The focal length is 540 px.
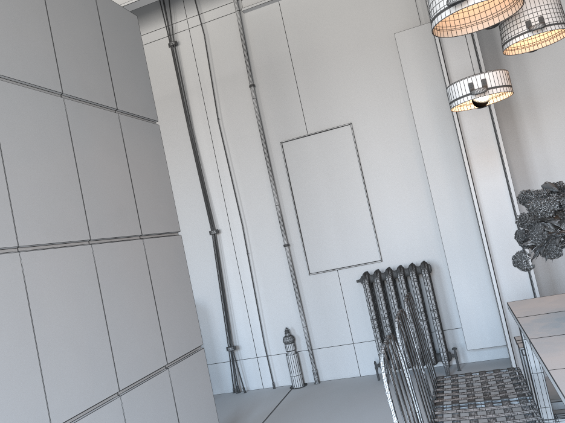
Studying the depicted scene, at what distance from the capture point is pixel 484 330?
4579 mm

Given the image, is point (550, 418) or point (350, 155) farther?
point (350, 155)

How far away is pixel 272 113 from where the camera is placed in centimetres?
530

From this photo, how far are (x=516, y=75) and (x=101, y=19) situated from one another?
3.29 meters

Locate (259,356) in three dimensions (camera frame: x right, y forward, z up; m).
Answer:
(-0.23, 5.36, -1.45)

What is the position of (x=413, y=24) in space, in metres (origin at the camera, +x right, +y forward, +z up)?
(1.19, 4.90, 1.71)

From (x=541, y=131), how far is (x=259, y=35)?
9.04 ft

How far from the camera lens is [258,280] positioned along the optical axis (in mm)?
5360

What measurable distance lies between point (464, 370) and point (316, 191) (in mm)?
2057

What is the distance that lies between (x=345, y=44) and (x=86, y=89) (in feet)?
9.03

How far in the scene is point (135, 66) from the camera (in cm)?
374

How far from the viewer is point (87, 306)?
2.74 metres

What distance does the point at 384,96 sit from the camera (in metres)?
4.98

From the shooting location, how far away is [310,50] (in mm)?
5183

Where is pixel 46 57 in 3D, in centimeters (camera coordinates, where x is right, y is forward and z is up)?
(-127, 285, 83)

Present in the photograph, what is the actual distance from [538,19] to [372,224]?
2651mm

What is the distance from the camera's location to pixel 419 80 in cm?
472

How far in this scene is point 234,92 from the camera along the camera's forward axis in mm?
5419

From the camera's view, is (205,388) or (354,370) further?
(354,370)

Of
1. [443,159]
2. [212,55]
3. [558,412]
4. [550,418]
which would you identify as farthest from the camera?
[212,55]

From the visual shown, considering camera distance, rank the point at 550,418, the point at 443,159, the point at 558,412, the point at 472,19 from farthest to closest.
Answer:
the point at 443,159 > the point at 558,412 > the point at 550,418 > the point at 472,19

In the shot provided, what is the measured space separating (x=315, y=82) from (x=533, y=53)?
190 cm

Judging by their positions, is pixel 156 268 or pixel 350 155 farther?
pixel 350 155
